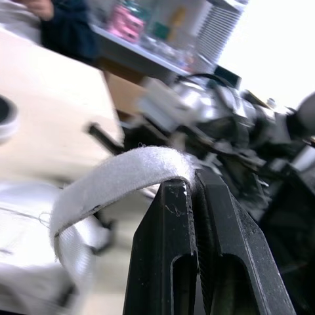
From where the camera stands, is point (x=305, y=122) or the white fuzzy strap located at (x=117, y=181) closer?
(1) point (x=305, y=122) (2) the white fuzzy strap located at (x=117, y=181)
(2)
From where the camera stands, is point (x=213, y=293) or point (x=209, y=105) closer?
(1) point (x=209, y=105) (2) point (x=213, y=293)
(2)
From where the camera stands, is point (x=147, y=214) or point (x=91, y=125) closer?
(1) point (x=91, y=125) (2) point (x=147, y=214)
(2)
